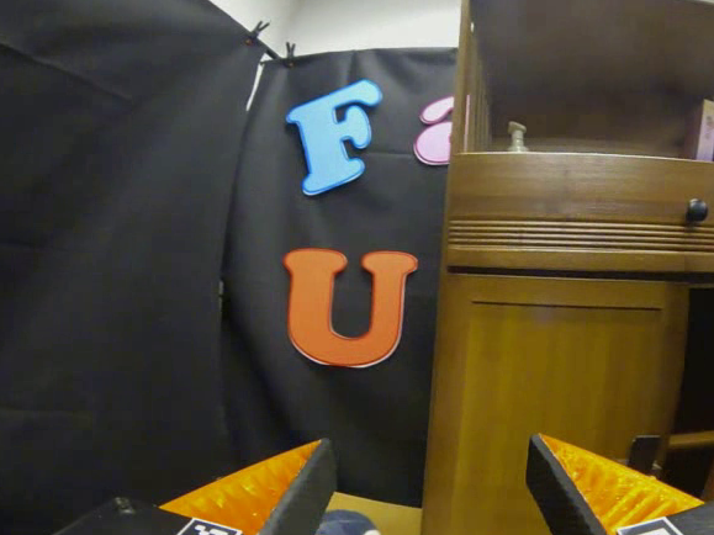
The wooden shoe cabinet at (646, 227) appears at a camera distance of 30.7 centimeters.
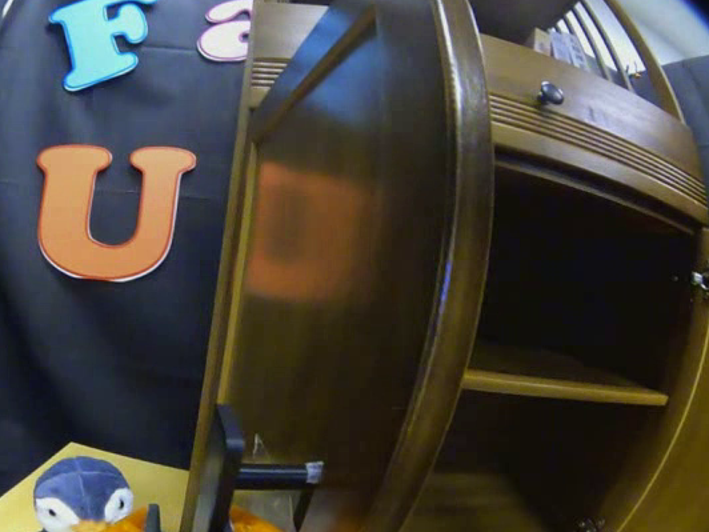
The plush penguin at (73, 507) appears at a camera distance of 24.7 centimeters.
